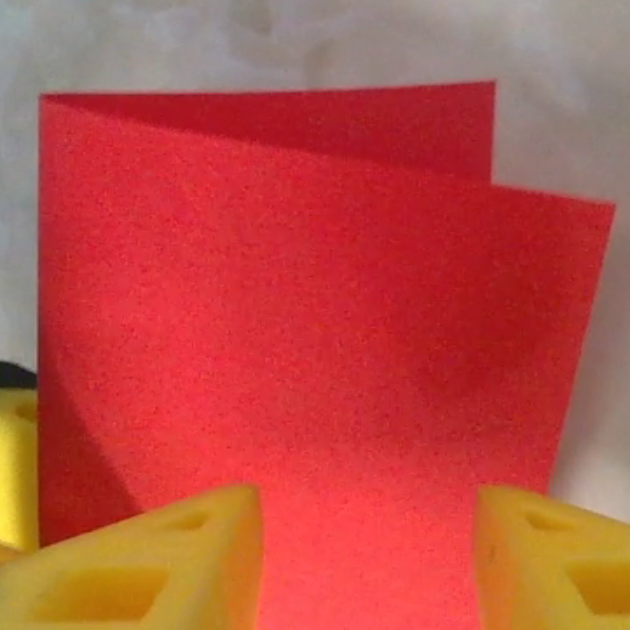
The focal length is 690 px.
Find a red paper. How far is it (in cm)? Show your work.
Location: (297, 301)
Edges: (42, 378), (571, 378)
Apparent size = 571 − 42 = 529 px
True size ≈ 9.4 cm
Distance from the camera = focal length × true size ÷ apparent size = 690 × 9.4 ÷ 529 = 12.3 cm
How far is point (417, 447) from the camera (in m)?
0.11
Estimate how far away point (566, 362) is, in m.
0.10
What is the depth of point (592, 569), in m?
0.07
